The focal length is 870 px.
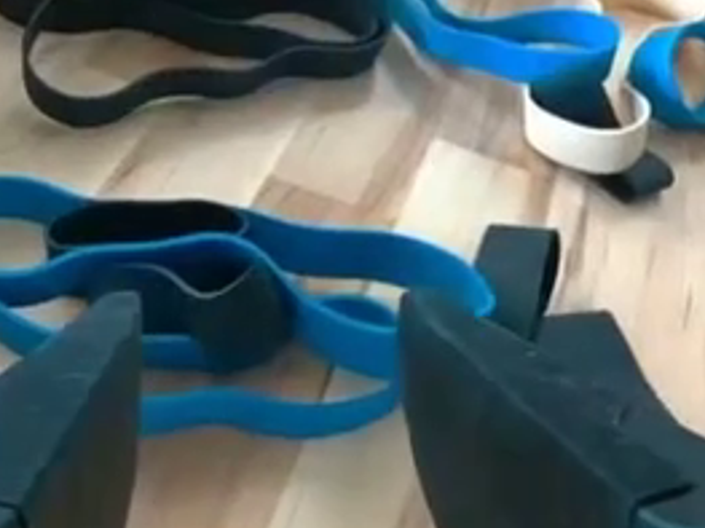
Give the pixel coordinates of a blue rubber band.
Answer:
(180, 255)

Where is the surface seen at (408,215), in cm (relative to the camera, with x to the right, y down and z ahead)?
(1.7, -1.6, 28.4)

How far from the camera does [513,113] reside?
336mm

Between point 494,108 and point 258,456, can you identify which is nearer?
point 258,456

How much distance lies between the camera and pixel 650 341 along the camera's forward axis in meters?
0.272

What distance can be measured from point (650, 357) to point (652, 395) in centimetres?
4.2

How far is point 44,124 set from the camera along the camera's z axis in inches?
10.80

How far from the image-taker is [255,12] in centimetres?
34.2

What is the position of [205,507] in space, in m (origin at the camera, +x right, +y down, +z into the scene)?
(-0.034, 0.056, 0.202)

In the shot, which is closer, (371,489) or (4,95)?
(371,489)

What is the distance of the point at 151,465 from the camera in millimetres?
204

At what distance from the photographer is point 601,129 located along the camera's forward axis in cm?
30.5

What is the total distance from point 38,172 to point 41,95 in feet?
0.094

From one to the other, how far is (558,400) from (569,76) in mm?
254

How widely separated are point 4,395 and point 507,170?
0.257 meters

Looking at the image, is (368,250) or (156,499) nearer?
(156,499)

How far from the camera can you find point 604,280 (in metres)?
0.286

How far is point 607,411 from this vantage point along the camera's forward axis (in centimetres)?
7.9
